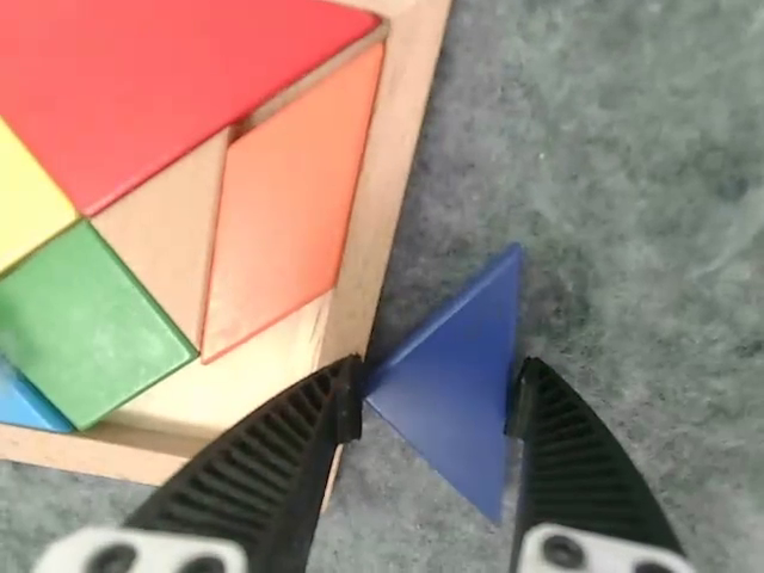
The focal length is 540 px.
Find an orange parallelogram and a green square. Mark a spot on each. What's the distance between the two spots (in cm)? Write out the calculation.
Orange parallelogram: at (294, 202), depth ≈ 11.0 cm
Green square: at (85, 321), depth ≈ 11.9 cm
Offset across the image ≈ 5.3 cm
Depth offset = 11.9 − 11.0 = 0.9 cm
Distance = √(offset across the image² + depth offset²) = √(5.3² + 0.9²) = 5.4 cm
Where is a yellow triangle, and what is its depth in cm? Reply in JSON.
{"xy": [29, 197], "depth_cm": 11.1}
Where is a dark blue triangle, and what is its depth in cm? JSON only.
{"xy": [460, 393], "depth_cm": 11.5}
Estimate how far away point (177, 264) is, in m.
0.115
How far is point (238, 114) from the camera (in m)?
0.104
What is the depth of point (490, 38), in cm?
10.2
